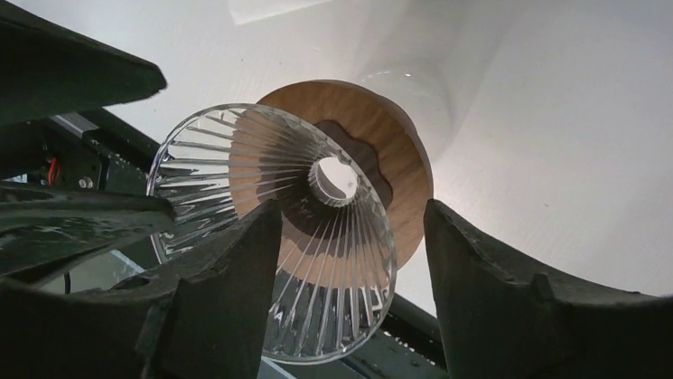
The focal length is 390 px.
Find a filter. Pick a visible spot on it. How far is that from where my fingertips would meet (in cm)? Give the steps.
Where the fingertips would meet: at (353, 206), depth ~ 14.9 cm
Filter: at (243, 156), depth ~ 17.5 cm
Ahead = object depth - fingertip depth = 17.5 - 14.9 = 2.6 cm
Right of the fingertips ~ -5.0 cm
Down from the fingertips ~ -1.9 cm
Total distance = sqrt(ahead**2 + right**2 + down**2) = sqrt(2.6**2 + (-5.0)**2 + (-1.9)**2) = 5.9 cm
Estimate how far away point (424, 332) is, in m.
0.358
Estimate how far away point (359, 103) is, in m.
0.160
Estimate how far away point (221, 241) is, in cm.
9.8
